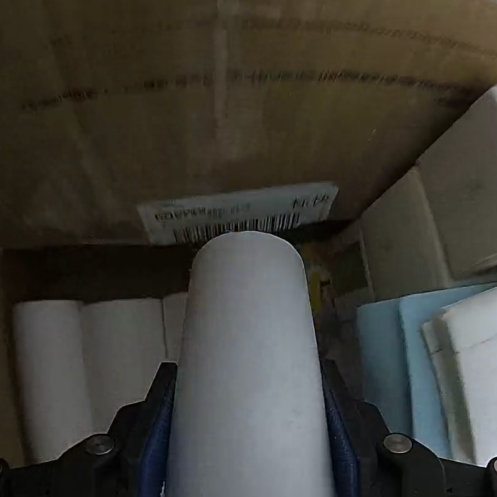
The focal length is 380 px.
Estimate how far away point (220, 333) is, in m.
0.10
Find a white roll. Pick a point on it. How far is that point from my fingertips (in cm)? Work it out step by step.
Where the fingertips would meet: pixel (243, 373), depth: about 12.9 cm
White roll: pixel (249, 486), depth: about 7.0 cm
Forward = object depth - fingertip depth = 7.0 - 12.9 = -5.9 cm
Right of the fingertips: about 0.1 cm
Down from the fingertips: about 0.9 cm
Straight-line distance = sqrt(forward^2 + right^2 + down^2) = sqrt((-5.9)^2 + 0.1^2 + 0.9^2) = 6.0 cm
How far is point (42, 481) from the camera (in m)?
0.06
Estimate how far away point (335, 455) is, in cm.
7.9
